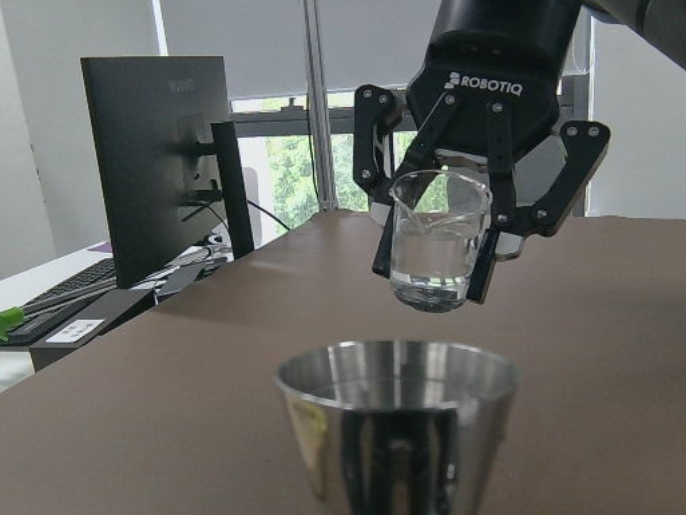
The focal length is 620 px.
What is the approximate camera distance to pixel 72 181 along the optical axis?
2.358 m

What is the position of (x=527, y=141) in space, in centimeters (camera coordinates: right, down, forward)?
(9.3, -5.9, 31.3)

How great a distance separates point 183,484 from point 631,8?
18.40 inches

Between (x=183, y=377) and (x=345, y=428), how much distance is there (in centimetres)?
58.7

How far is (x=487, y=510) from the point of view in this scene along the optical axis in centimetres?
44.1

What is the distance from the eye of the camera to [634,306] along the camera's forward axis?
2.489ft

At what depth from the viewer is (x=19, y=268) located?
239.6 centimetres

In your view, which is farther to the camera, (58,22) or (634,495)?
(58,22)

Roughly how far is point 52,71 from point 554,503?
233.4 centimetres

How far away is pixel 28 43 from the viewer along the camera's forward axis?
216.2 centimetres

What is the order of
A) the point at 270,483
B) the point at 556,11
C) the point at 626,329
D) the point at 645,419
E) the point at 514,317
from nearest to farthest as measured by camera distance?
the point at 556,11 < the point at 270,483 < the point at 645,419 < the point at 626,329 < the point at 514,317

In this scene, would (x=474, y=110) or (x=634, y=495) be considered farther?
(x=634, y=495)

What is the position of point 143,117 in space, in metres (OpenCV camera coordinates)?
(-0.297, -0.210, 0.931)

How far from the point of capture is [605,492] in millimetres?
447

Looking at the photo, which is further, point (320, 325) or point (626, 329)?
point (320, 325)

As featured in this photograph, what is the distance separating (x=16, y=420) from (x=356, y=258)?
566 mm

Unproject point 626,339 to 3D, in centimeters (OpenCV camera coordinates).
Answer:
(31.0, 8.9, 67.9)

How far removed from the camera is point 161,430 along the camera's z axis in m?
0.581

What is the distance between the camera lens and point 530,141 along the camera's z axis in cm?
31.4

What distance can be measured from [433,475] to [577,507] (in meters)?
0.368

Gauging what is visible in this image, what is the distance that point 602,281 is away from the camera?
845mm

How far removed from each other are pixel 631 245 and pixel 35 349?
91.1cm

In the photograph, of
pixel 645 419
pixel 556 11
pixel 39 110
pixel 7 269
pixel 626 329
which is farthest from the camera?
pixel 7 269
